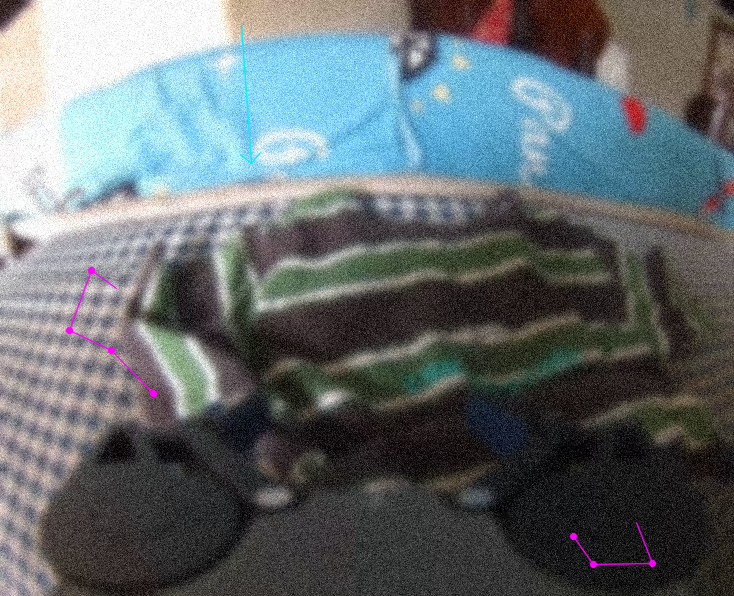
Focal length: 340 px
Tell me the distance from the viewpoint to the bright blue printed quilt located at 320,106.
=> roughly 12.1 in
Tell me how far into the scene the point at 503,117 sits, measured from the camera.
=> roughly 12.7 in
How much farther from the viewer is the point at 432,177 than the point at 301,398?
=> roughly 6.1 in
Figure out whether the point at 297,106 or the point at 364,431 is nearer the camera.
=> the point at 364,431
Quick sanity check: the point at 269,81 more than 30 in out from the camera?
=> no
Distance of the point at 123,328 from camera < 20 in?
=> yes
